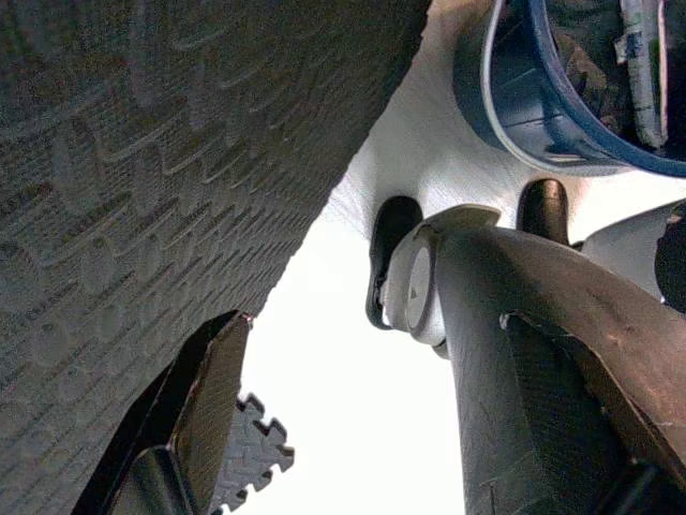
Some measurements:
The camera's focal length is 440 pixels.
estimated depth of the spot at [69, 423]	17 cm.
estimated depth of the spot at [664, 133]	45 cm.
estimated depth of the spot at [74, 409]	17 cm.
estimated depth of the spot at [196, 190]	16 cm.
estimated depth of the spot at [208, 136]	15 cm.
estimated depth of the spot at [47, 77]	9 cm.
